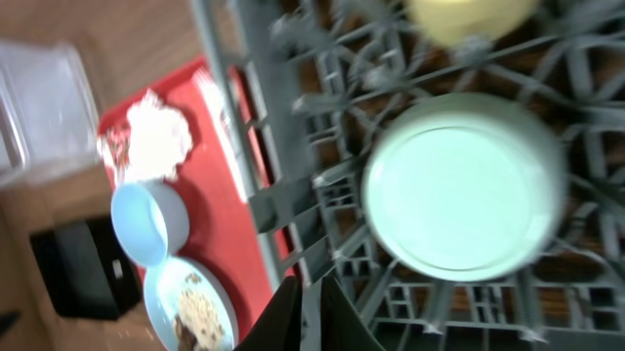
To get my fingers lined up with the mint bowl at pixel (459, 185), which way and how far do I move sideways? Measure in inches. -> About 3.1 inches right.
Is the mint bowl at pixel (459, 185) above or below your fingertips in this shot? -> In the shot, the mint bowl at pixel (459, 185) is above the fingertips.
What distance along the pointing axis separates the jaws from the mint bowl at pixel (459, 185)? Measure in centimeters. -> Still 7.9 centimeters.
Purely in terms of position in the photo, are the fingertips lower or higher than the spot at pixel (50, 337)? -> In the photo, the fingertips appear higher than the spot at pixel (50, 337).
